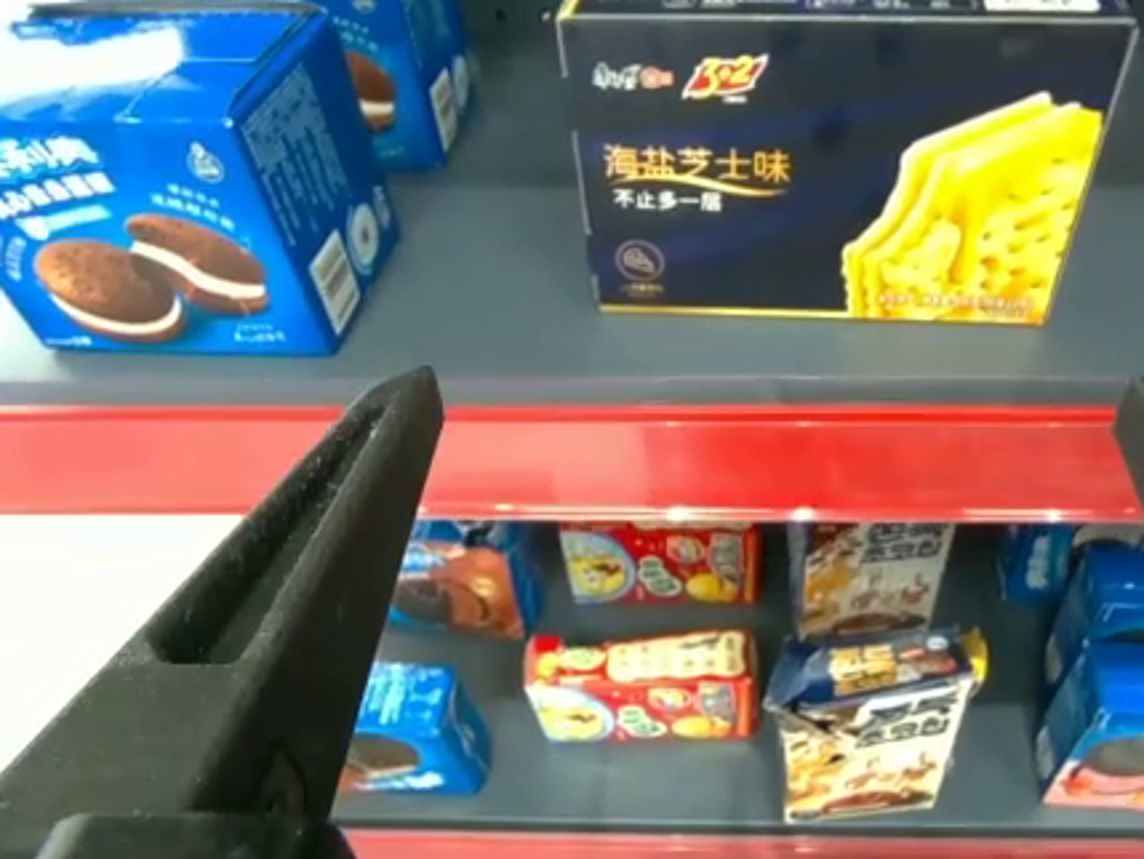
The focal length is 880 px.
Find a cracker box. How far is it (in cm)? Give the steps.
Pixel: (844, 153)
Edge pixels: (573, 135), (1100, 154)
Span in pixels = sqrt((1100 - 573)^2 + (154 - 135)^2) = 527 px
Real span: about 15.5 cm
Depth = focal length * real span / span in pixels = 880 * 15.5 / 527 = 25.9 cm
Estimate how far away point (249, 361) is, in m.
0.30
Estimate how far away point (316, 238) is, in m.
0.29
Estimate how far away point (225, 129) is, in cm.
24.8
